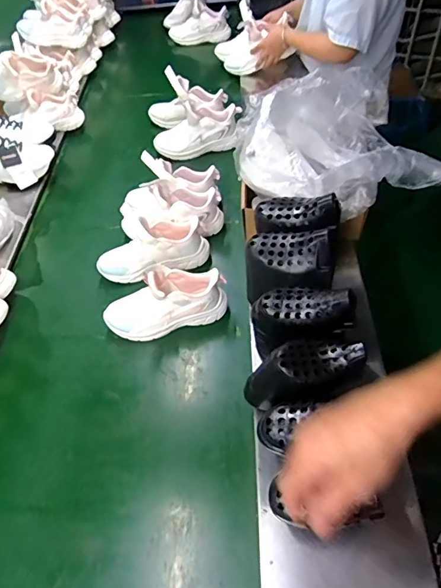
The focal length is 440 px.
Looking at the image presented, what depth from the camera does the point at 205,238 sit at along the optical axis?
108.0 centimetres

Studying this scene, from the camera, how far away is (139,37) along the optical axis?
2.020 meters

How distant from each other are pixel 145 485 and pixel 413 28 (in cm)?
253.6

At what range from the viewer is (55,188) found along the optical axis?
135.9 centimetres

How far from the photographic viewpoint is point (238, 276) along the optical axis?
3.429ft

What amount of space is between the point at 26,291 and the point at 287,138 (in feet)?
2.310

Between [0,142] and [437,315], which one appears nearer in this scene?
[0,142]

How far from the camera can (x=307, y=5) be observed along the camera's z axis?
1.505m

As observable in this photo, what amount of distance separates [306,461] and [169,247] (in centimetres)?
66.5

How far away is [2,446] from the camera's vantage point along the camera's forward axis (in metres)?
0.760

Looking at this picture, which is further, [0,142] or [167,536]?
[0,142]

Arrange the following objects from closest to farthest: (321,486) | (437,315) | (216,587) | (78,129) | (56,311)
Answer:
(321,486) < (216,587) < (56,311) < (78,129) < (437,315)

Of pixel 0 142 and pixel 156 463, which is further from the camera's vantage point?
pixel 0 142

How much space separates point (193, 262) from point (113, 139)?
74.9 centimetres

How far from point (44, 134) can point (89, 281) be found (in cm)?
59.8

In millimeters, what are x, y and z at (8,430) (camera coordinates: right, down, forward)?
(-382, 247, 778)

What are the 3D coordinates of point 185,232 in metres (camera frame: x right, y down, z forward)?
(-0.081, -0.141, 1.002)

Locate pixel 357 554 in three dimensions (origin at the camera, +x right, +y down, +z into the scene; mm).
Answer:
(198, 376, 625)

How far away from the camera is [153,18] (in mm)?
2042

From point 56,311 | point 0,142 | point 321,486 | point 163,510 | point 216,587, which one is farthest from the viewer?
point 0,142

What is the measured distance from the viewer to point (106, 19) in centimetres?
187.0

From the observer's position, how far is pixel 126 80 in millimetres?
2040

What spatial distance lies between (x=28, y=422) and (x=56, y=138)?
98.2cm
